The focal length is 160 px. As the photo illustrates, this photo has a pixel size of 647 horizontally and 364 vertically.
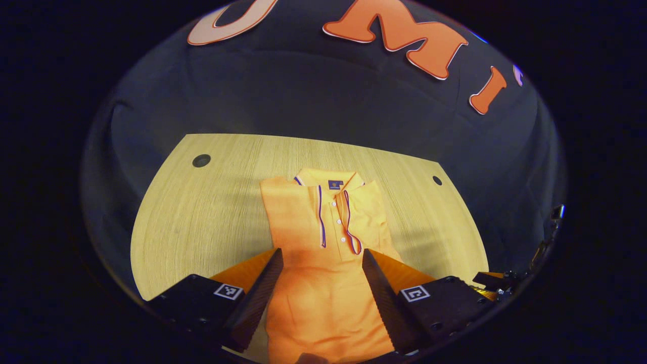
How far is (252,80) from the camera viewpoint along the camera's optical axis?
0.296 meters

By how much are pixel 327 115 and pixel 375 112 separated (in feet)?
0.476

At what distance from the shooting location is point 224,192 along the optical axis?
12.37 inches

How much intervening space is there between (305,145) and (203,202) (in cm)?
35.0

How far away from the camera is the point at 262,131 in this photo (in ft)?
1.543

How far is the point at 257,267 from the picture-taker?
0.106m

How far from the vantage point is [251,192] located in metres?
0.334

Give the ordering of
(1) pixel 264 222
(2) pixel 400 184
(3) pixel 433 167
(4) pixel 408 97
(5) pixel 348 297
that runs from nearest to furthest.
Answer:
1. (5) pixel 348 297
2. (1) pixel 264 222
3. (4) pixel 408 97
4. (2) pixel 400 184
5. (3) pixel 433 167

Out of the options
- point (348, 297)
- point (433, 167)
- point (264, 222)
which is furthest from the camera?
point (433, 167)

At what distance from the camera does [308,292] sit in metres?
0.217

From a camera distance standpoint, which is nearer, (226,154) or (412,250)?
(412,250)

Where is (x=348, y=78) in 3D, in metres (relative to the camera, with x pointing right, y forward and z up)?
(0.064, 0.321, 0.309)

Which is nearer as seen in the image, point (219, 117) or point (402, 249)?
point (402, 249)

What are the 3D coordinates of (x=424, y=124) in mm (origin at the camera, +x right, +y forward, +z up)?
(359, 448, 243)

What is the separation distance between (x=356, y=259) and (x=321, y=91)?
0.457m

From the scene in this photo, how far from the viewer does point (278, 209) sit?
1.036ft

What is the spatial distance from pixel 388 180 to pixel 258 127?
45.2cm

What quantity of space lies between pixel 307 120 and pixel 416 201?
0.437 metres

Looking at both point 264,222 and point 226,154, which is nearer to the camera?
point 264,222

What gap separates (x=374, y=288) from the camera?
9.7 cm

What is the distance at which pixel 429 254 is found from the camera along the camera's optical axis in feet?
1.033

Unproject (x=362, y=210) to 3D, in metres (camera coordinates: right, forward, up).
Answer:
(0.090, 0.356, -0.065)

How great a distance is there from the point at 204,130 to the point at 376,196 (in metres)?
0.597
